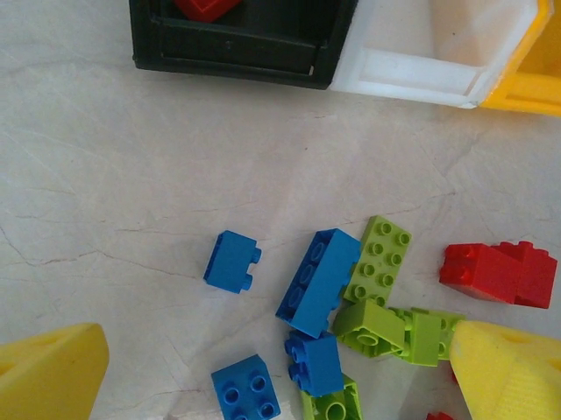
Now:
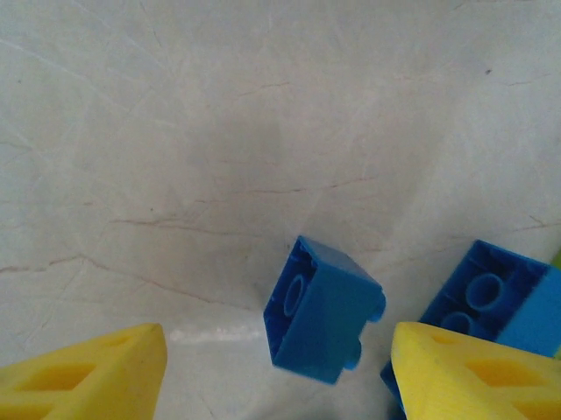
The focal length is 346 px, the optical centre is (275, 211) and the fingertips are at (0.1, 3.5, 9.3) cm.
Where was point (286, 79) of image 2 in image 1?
[206, 156]
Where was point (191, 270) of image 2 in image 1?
[160, 256]
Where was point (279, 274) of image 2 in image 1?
[210, 256]
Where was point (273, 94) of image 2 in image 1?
[200, 163]
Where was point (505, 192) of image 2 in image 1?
[327, 206]
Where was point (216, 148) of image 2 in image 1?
[172, 190]
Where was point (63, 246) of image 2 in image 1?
[87, 245]
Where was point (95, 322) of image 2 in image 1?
[103, 290]
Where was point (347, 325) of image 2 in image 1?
[241, 261]
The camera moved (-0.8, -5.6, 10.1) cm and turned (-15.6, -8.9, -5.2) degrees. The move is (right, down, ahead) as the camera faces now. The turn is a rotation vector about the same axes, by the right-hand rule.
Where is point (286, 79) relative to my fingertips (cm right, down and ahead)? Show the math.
In image 1: (206, 156)
Lens distortion: small, but the shift is too small to rely on once the turn is undone
Depth by eye ≈ 10.9 cm
Right of the camera = (x − centre x) × depth ÷ focal length = (286 − 275) × 10.9 ÷ 346 = 0.3 cm
Down from the camera = (y − centre y) × depth ÷ focal length = (79 − 211) × 10.9 ÷ 346 = -4.2 cm
Offset = (right, down, depth) − fingertips = (0.3, -4.2, 10.9) − (0.1, 3.5, 9.3) = (0.2, -7.7, 1.6) cm
Would the fingertips close on that exact spot? no
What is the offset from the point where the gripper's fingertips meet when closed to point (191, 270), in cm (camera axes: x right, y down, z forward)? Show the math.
In image 1: (160, 256)
Lens distortion: small
Without the rotation = (160, 256) rotated by (15.6, 8.9, 5.2) degrees = (218, 153)
Parallax in y = 153 − 270 = -117 px
Pixels from centre = 153 − 211 = -58 px
Depth = (focal length × move down − pixels from centre × move ahead) ÷ parallax = (346 × (-5.6) − (-58) × 10.1) ÷ (-117) = (-1937.6 − (-585.8)) ÷ (-117) = -1351.8 ÷ (-117) = 11.6 cm
Right of the camera = (x − centre x) × depth ÷ focal length = (191 − 275) × 11.6 ÷ 346 = -2.8 cm
Down from the camera = (y − centre y) × depth ÷ focal length = (270 − 211) × 11.6 ÷ 346 = 2.0 cm
Offset = (right, down, depth) − fingertips = (-2.8, 2.0, 11.6) − (0.1, 3.5, 9.3) = (-2.9, -1.5, 2.3) cm
Would the fingertips close on that exact spot? no
